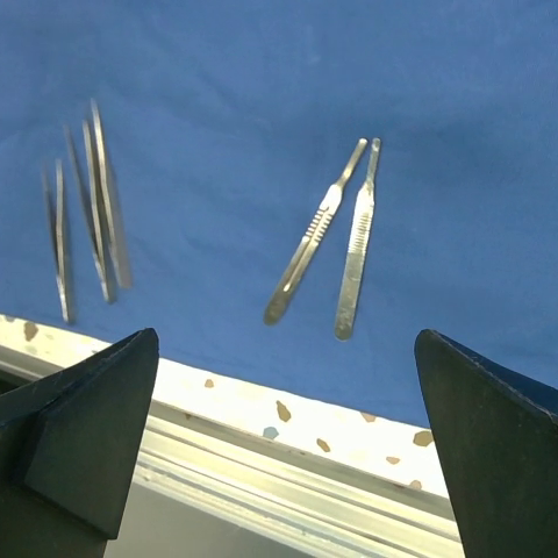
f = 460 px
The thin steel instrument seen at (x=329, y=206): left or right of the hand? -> right
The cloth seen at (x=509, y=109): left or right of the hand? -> right
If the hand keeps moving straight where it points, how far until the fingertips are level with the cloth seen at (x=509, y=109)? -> about 11.7 centimeters
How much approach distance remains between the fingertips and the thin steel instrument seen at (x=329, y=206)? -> about 12.2 centimeters
